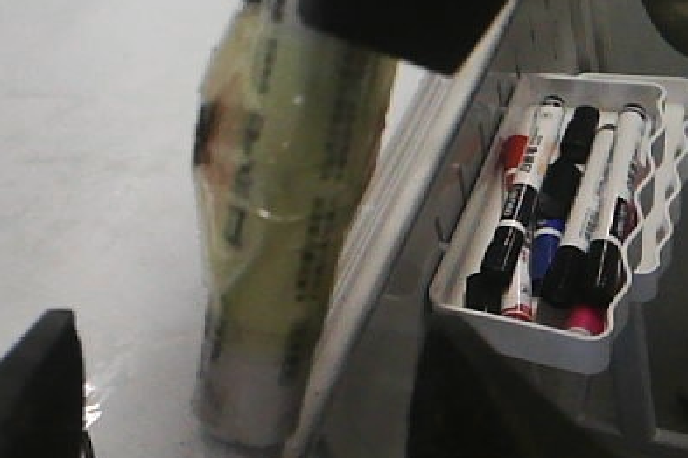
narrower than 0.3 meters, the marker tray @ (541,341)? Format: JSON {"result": true}
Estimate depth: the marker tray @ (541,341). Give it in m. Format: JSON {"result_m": 0.401}
